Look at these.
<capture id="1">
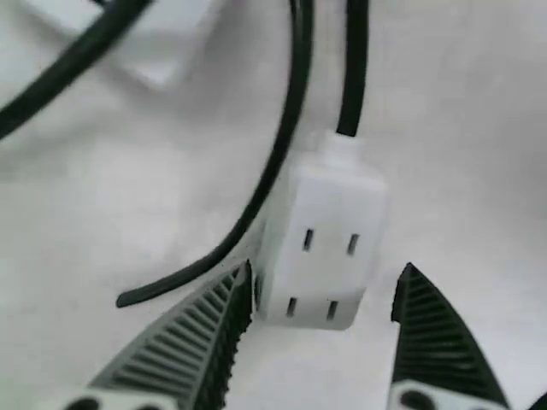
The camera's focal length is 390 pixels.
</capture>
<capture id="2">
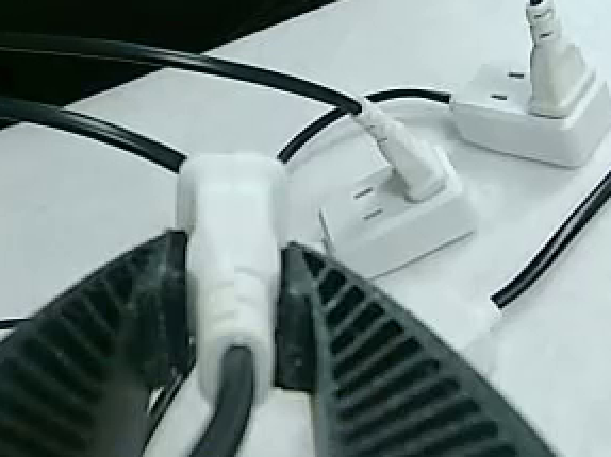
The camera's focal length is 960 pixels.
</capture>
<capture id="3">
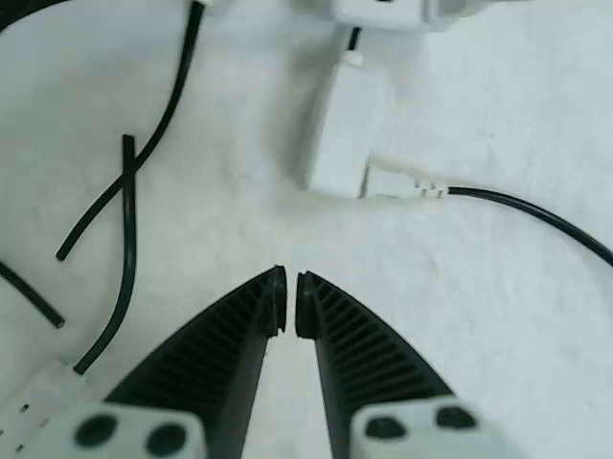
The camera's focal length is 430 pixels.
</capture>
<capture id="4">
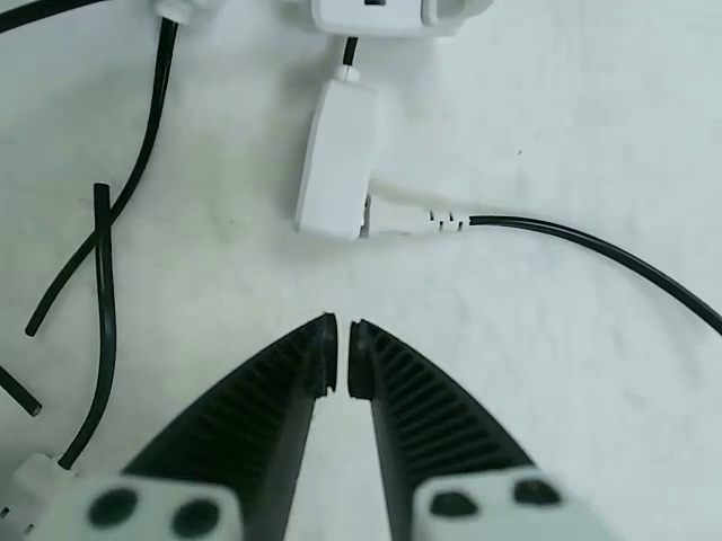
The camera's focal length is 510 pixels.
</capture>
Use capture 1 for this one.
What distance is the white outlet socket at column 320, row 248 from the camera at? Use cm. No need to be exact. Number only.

11

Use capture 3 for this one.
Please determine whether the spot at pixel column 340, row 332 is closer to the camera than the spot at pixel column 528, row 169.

yes

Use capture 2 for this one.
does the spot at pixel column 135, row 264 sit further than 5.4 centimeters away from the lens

yes

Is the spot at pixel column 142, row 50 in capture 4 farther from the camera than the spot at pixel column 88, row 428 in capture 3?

yes

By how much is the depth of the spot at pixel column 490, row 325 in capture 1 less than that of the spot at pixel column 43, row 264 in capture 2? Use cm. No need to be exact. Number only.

26

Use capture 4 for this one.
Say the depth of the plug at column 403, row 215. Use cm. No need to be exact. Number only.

17

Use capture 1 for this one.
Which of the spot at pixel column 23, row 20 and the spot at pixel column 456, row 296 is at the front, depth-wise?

spot at pixel column 23, row 20

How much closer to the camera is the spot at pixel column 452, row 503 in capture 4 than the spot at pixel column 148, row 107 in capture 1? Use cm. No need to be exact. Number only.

2

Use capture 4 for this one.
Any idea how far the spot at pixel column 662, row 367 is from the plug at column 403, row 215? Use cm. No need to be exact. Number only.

12

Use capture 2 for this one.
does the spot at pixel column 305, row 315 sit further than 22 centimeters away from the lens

no

